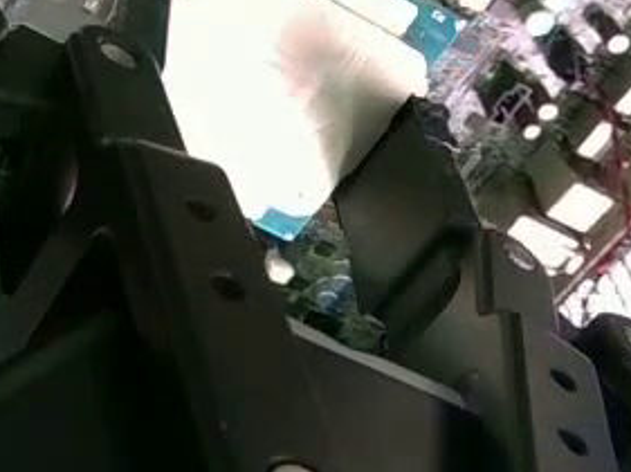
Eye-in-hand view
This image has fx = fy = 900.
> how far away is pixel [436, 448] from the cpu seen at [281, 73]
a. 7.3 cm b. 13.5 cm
a
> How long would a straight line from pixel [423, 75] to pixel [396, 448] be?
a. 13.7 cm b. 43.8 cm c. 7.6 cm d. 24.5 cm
c
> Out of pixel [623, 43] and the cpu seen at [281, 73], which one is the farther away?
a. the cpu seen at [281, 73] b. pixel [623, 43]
b
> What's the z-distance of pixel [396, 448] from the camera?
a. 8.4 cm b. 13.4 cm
a
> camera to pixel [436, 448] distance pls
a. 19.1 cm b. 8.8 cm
b
